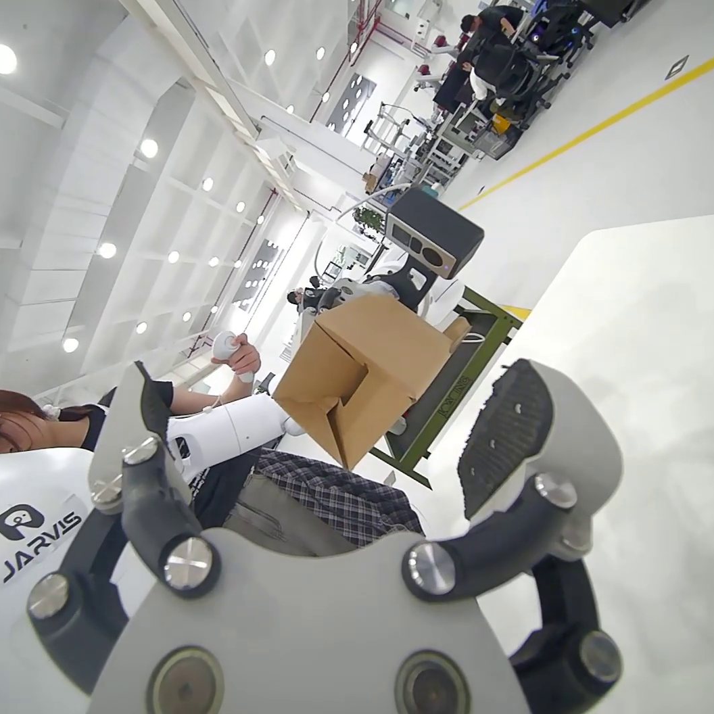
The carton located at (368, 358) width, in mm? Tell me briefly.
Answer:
The width across the carton located at (368, 358) works out to 76 millimetres.
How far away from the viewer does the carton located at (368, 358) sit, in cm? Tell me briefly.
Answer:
The distance from the camera to the carton located at (368, 358) is 19.1 centimetres.
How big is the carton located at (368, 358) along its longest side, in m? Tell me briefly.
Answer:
The longest visible dimension of the carton located at (368, 358) is 0.125 metres.
